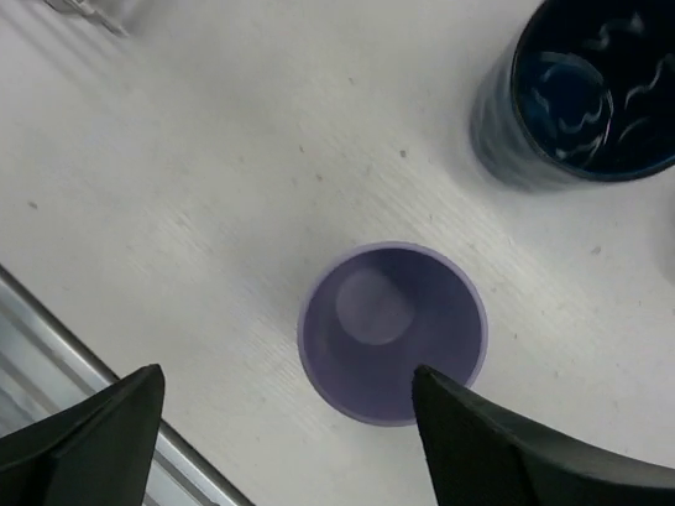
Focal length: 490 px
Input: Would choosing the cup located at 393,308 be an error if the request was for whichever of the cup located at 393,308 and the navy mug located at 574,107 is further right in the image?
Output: Yes.
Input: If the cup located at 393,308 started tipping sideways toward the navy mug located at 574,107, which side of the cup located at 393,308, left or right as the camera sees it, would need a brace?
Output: Right.
